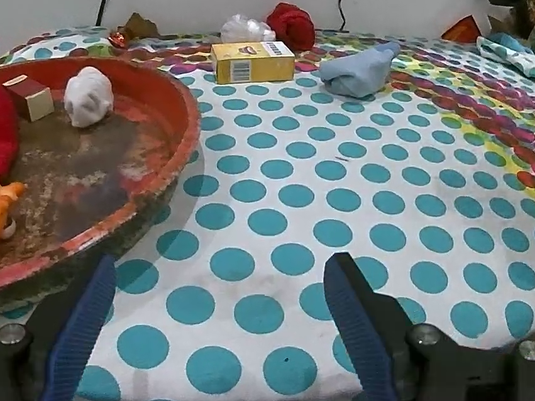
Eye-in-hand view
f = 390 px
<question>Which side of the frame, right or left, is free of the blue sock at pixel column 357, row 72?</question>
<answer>Left</answer>
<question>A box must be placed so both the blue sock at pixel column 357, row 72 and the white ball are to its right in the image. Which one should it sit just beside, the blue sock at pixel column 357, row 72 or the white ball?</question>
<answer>The white ball</answer>
